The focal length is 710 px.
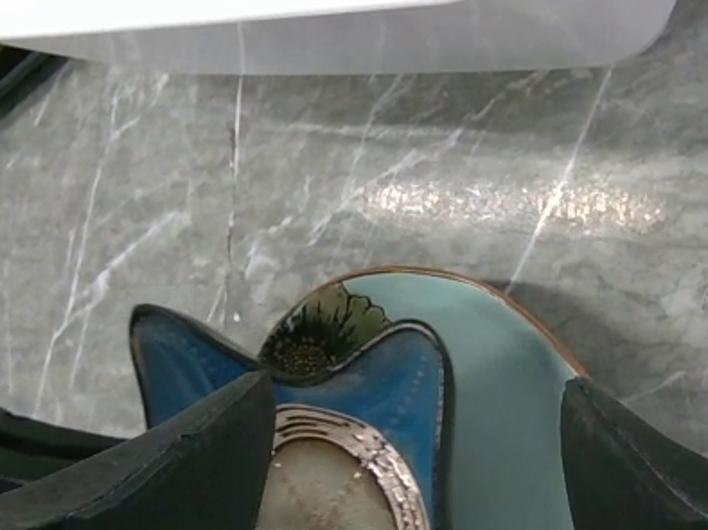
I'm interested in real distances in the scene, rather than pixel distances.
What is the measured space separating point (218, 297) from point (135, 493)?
1.120 ft

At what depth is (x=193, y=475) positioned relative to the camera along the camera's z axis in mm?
105

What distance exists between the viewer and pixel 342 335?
324mm

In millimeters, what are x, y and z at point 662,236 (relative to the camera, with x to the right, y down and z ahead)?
(126, -12, 278)

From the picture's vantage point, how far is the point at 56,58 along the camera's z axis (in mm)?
510

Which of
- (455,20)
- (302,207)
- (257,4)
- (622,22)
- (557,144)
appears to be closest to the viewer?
(257,4)

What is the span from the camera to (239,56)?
0.314m

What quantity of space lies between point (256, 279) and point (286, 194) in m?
0.051

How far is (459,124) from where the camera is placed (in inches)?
13.14

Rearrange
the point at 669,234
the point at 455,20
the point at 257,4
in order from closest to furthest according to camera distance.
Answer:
1. the point at 257,4
2. the point at 455,20
3. the point at 669,234

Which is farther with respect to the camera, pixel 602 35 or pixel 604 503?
pixel 602 35

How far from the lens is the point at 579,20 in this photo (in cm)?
20.8

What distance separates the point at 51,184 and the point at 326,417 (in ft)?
1.086

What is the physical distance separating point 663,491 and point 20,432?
254mm

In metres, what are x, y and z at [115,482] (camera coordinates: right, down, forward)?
(-0.030, 0.027, 0.090)

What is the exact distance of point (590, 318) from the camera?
29.5cm

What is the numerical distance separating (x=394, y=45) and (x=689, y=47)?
4.80 inches

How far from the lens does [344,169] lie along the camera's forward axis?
14.66 inches

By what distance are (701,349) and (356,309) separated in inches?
5.76

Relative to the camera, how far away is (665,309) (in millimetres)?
276

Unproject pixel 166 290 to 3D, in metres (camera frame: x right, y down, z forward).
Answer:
(-0.114, 0.016, 0.450)

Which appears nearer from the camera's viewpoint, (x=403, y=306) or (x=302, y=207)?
(x=403, y=306)

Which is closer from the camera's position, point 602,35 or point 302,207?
point 602,35
